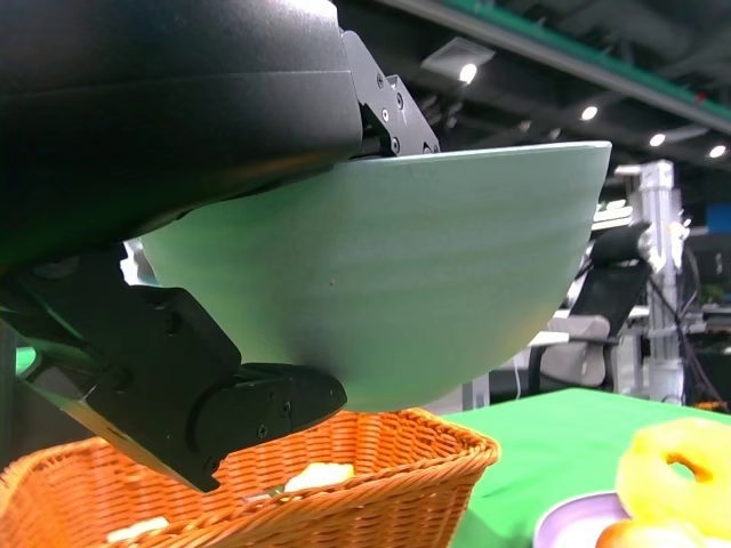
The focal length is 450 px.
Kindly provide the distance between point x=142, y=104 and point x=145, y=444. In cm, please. Approx. 6.5 cm
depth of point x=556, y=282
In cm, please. Approx. 15.0 cm
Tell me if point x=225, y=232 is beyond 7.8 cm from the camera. Yes
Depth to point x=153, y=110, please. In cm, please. Approx. 6.9 cm
